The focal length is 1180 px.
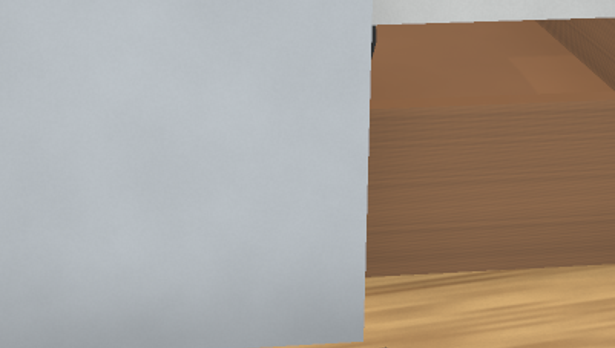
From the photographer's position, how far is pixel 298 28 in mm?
323

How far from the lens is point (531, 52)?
59.6 cm

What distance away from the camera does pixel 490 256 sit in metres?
0.381

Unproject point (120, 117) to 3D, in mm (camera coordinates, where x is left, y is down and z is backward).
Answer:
(52, -16, -326)

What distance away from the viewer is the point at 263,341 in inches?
14.16

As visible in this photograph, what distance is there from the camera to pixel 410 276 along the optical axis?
1.325ft

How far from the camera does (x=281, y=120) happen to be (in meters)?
0.333

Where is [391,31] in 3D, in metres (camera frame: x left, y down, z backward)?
(-0.045, -0.076, -0.632)

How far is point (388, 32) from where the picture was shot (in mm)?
629

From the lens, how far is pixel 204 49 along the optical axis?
0.322 metres

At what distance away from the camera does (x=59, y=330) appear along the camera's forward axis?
350 millimetres
